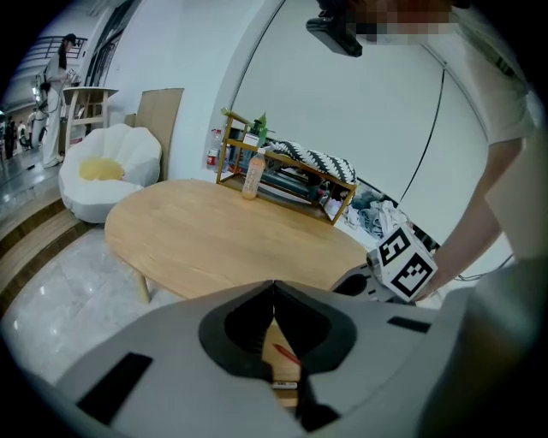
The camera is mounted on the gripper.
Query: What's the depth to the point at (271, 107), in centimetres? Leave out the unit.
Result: 82.6
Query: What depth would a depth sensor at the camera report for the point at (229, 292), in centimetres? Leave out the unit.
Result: 8.0
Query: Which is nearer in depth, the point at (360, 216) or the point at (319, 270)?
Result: point at (319, 270)
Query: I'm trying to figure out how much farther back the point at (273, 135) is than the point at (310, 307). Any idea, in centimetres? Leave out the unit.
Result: 86.2
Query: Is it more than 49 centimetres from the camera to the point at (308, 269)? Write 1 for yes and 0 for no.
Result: 0
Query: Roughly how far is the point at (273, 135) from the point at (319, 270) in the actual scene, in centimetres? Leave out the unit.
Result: 100.8
